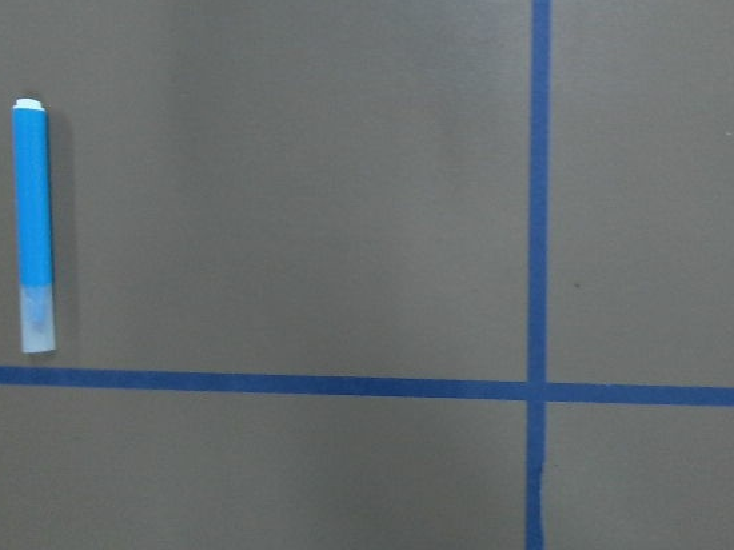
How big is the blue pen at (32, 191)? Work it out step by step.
Real size ≈ 13.6 cm
Endpoints: (28, 99), (39, 351)
Apparent size = sqrt((39 - 28)^2 + (351 - 99)^2) = 252 px
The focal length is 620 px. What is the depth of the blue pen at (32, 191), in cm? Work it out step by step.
Depth = focal length * real size / apparent size = 620 * 13.6 / 252 = 33.5 cm
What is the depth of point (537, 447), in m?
0.330
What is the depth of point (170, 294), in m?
0.334
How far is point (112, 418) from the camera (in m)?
0.333
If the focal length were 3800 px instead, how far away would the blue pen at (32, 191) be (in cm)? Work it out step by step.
Depth = focal length * real size / apparent size = 3800 * 13.6 / 252 = 205.1 cm
